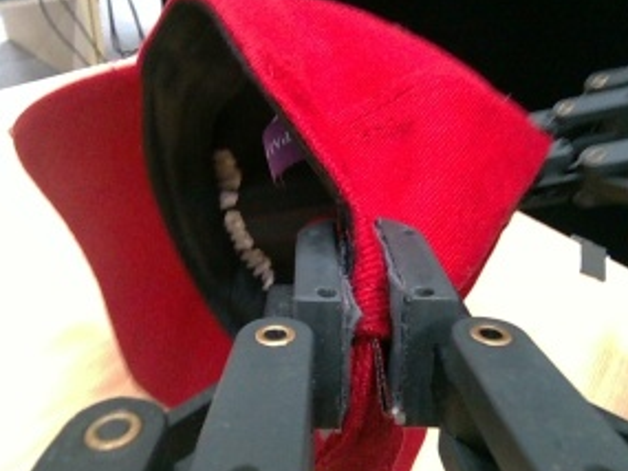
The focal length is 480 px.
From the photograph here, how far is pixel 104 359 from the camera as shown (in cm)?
27.3

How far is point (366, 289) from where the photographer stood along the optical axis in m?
0.092

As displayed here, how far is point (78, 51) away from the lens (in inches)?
58.21

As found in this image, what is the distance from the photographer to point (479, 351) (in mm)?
68

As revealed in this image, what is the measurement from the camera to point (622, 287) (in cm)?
39.6

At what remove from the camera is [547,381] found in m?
0.062

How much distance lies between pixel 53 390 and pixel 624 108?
0.301 metres

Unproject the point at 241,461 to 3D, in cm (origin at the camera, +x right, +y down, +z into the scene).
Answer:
(-0.8, 2.4, 5.1)

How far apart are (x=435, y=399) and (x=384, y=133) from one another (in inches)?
2.75

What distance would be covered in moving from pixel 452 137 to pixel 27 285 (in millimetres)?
289

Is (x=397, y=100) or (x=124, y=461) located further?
(x=397, y=100)

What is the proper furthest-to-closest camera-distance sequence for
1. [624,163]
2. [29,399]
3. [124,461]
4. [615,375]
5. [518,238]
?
[518,238] > [615,375] > [29,399] > [624,163] > [124,461]

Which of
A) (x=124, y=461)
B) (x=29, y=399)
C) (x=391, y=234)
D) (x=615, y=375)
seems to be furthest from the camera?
(x=615, y=375)

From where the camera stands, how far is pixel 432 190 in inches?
4.47

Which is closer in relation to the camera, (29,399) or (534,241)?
(29,399)

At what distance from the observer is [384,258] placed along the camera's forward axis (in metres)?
0.094

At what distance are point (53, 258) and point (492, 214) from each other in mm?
299

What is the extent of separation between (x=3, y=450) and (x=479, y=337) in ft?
0.830

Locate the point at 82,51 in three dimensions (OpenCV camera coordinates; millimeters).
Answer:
(-721, -574, 1468)

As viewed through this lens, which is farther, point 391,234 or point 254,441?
point 391,234

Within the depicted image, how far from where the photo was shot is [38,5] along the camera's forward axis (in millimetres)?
1488

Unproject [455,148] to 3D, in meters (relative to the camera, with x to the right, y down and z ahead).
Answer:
(0.036, -0.022, 0.124)

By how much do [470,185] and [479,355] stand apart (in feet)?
0.208
